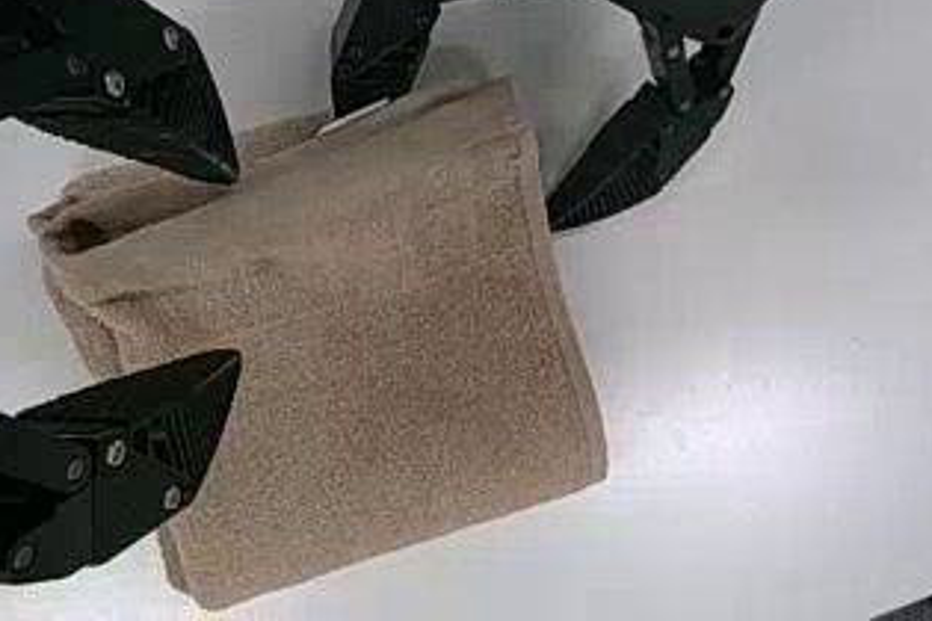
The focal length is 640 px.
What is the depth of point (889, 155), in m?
0.348
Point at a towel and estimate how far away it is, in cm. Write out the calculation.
Pixel: (389, 368)
Opposite edges: (274, 151), (383, 550)
Apparent span = sqrt((383 - 274)^2 + (550 - 151)^2) = 414 px
True span: about 16.7 cm
Depth = focal length * true span / apparent span = 640 * 16.7 / 414 = 25.8 cm
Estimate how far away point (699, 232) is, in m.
0.330
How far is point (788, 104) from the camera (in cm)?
32.6
